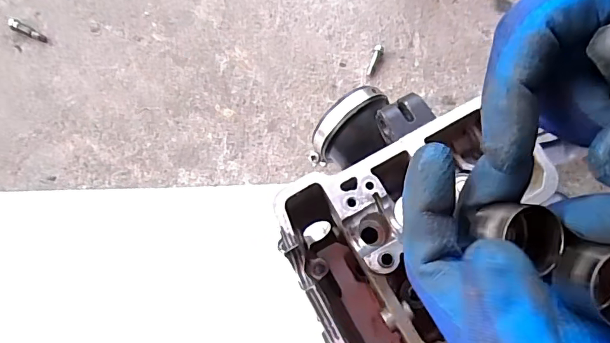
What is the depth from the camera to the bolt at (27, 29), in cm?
39.9
